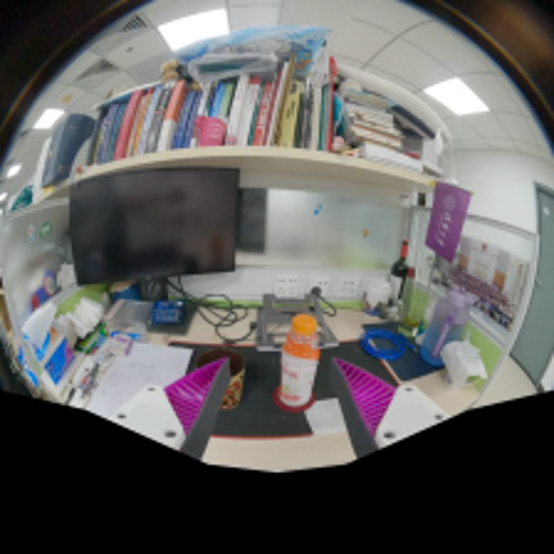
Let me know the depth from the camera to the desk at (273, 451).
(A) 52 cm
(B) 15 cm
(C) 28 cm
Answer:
C
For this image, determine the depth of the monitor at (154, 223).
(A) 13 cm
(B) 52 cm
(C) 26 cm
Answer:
B
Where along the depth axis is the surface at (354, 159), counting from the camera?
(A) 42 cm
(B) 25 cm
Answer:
A
